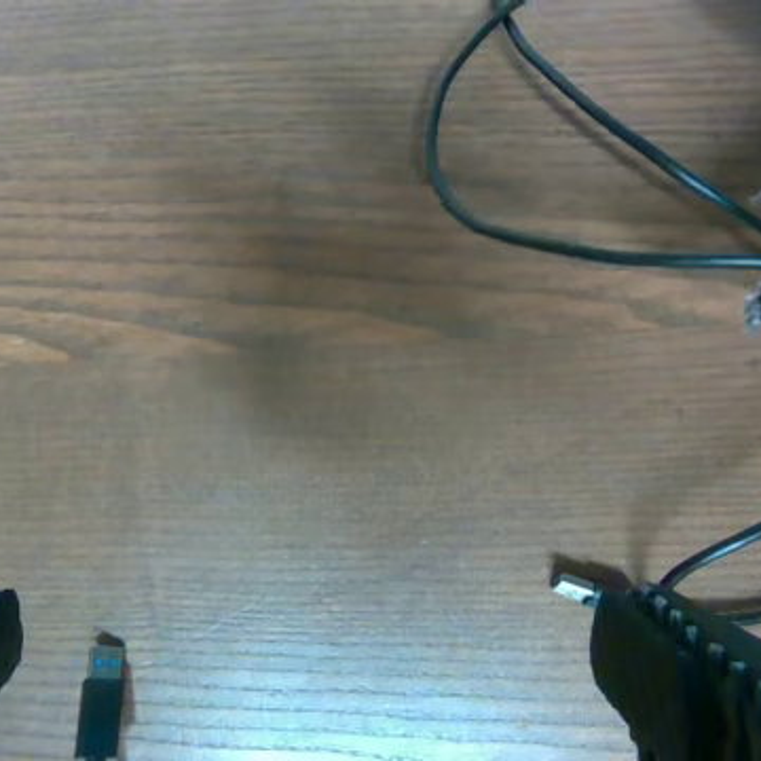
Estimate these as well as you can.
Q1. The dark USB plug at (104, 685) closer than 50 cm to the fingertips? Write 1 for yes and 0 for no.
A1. 1

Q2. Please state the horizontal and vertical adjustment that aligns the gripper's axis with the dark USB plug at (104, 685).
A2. 7.8 cm to the left, 14.6 cm down

